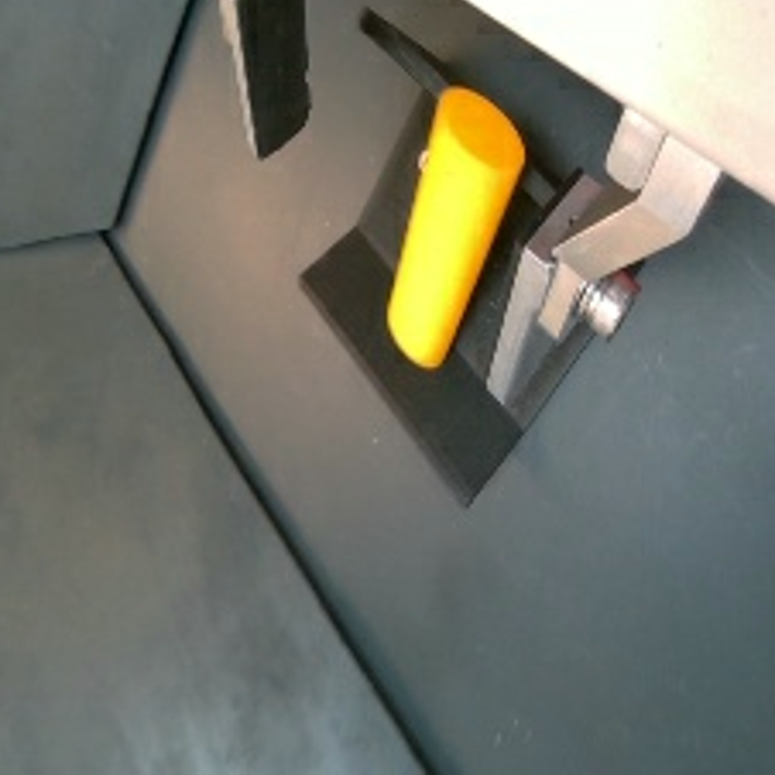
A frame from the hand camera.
What's the grasp width for the peg at <454, 224>? -> 3.3 centimetres.
Depth estimate for the peg at <454, 224>, please. -> 19.6 centimetres.
